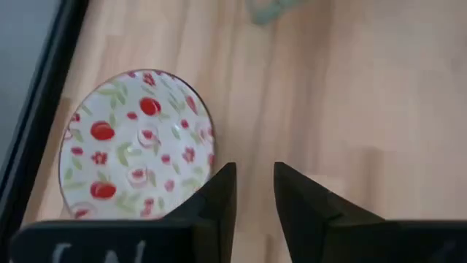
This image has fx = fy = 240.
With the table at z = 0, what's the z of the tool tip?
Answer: 0.082 m.
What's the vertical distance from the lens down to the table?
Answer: 0.193 m.
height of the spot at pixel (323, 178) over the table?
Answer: 0.000 m.
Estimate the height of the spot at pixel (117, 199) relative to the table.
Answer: 0.020 m.
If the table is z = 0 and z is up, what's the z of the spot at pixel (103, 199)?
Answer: 0.029 m.
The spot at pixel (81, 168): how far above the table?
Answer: 0.040 m.
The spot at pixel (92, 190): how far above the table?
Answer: 0.034 m.
